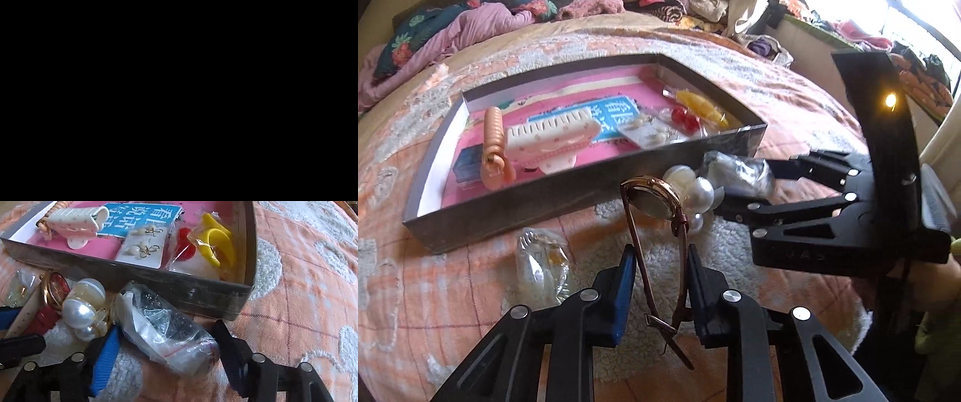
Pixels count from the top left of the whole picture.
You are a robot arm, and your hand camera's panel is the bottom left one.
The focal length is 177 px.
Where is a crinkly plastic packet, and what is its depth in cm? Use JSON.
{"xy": [166, 331], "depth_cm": 9.6}
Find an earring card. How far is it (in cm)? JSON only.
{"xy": [141, 248], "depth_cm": 15.0}
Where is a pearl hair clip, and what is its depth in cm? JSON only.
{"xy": [83, 308], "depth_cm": 9.5}
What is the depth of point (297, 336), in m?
0.099
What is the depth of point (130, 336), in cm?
9.8
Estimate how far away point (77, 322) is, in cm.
9.2
